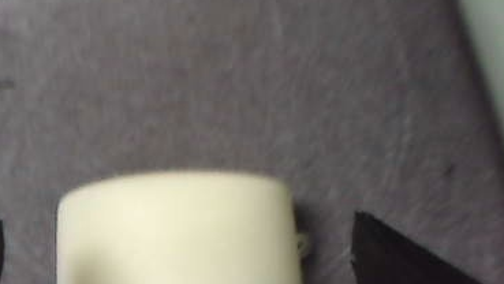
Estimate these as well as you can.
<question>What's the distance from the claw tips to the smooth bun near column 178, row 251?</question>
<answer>About 2 cm.</answer>
